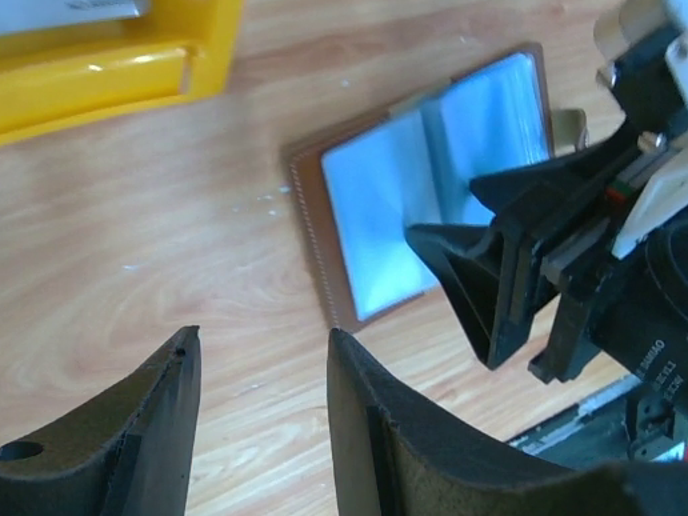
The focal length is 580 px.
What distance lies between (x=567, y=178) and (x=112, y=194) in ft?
0.597

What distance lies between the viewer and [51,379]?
0.757ft

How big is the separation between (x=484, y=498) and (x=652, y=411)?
0.482 metres

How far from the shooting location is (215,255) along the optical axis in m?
0.256

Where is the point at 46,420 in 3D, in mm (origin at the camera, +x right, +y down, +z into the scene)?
(-130, 71, 234)

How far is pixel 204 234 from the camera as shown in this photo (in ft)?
0.821

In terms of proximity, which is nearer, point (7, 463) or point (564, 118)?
point (7, 463)

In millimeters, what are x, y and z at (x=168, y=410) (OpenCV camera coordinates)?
(-29, 25, 92)

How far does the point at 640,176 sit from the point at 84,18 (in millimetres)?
189

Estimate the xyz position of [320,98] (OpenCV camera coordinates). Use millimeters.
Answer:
(-12, -72, 263)

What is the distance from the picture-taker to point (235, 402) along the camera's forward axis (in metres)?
0.281

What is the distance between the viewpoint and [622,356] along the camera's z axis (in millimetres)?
206

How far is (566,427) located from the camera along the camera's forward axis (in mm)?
428

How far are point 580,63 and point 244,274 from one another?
0.223 m

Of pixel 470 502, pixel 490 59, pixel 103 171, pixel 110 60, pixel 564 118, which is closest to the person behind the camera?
pixel 470 502

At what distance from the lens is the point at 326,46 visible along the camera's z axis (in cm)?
25.8

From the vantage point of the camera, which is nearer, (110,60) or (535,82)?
(110,60)

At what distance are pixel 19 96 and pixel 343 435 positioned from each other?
0.453ft

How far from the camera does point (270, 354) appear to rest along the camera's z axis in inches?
11.21

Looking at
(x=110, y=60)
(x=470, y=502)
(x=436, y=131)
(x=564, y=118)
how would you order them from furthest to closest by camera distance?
1. (x=564, y=118)
2. (x=436, y=131)
3. (x=110, y=60)
4. (x=470, y=502)

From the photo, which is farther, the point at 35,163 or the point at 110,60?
the point at 35,163

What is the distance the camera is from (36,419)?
0.760 ft
